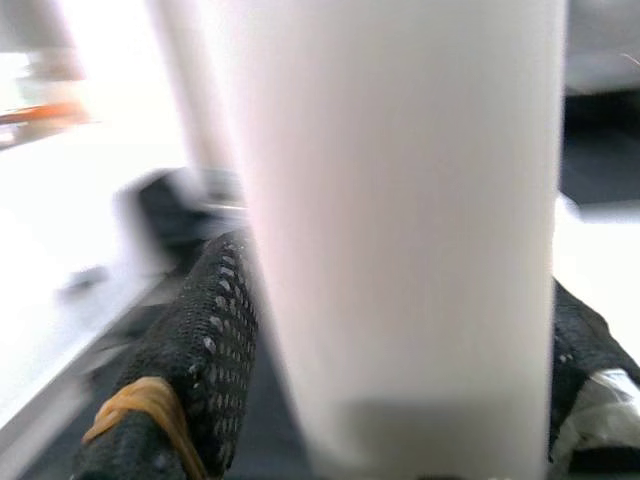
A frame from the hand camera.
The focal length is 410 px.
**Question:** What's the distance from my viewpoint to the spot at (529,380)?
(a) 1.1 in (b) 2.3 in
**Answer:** (b)

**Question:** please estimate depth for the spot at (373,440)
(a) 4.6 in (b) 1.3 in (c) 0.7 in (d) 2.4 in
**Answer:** (d)

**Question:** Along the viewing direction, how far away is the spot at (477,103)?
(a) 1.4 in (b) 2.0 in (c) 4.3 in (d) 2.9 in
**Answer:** (b)

